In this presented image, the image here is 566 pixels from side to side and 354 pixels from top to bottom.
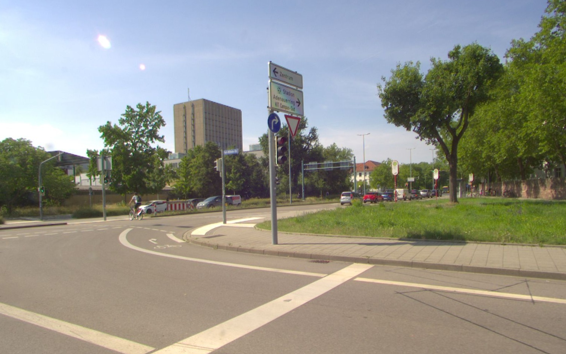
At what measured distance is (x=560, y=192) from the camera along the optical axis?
39.8 metres

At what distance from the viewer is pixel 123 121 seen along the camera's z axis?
5534 centimetres

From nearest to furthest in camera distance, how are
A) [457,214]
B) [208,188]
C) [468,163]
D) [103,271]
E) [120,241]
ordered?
[103,271] < [120,241] < [457,214] < [468,163] < [208,188]

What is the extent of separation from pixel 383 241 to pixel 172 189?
66.6 metres

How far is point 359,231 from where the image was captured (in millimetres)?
12878

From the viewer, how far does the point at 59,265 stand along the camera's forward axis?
28.3 ft

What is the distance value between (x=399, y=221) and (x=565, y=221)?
531cm

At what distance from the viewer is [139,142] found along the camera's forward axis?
5539cm

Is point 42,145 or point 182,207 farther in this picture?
point 42,145

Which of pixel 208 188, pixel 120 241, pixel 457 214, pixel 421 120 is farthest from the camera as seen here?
pixel 208 188

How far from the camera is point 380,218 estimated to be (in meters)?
16.0

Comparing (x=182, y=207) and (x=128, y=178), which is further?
(x=128, y=178)

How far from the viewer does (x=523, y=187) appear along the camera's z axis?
4845 cm

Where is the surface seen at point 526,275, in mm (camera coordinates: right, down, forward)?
(4654, 1814, 7028)

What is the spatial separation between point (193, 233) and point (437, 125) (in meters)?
18.0

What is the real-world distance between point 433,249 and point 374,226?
146 inches

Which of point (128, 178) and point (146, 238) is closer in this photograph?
point (146, 238)

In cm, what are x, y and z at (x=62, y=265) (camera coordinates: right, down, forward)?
(-530, 204, 868)

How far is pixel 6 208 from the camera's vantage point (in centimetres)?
4034

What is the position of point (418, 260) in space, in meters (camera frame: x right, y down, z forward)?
(3.03, 1.81, 8.26)

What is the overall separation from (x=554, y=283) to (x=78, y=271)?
368 inches

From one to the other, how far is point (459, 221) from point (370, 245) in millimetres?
5810

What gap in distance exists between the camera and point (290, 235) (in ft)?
42.3
